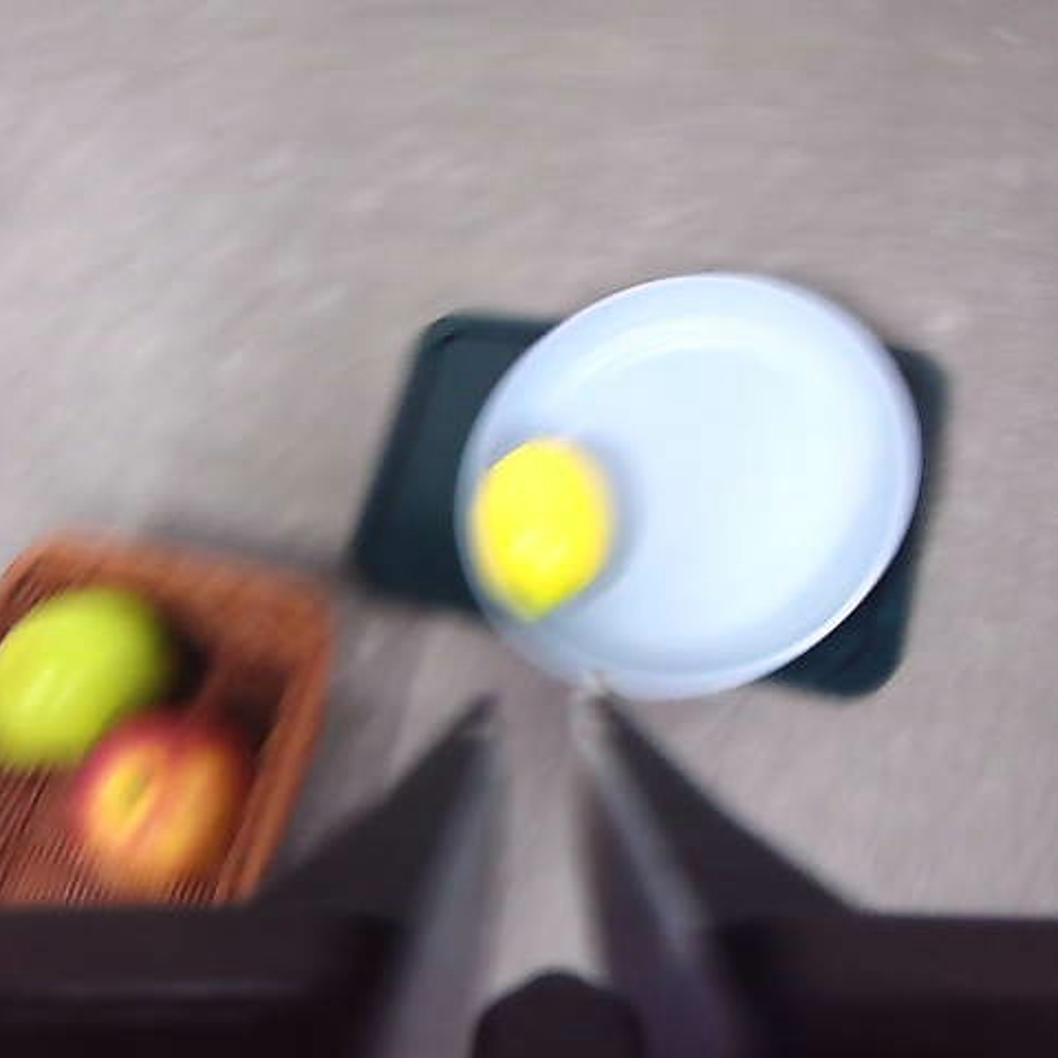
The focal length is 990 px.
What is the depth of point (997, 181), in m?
0.466
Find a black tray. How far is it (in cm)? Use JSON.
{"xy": [404, 541], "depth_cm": 49.3}
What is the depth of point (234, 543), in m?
0.528
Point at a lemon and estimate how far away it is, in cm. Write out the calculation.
Pixel: (541, 505)
Opposite edges: (476, 566), (605, 481)
Size in the image = √((605 − 476)² + (566 − 481)²) = 154 px
True size ≈ 6.8 cm
Depth = focal length × true size ÷ size in the image = 990 × 6.8 ÷ 154 = 43.7 cm
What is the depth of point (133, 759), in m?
0.416
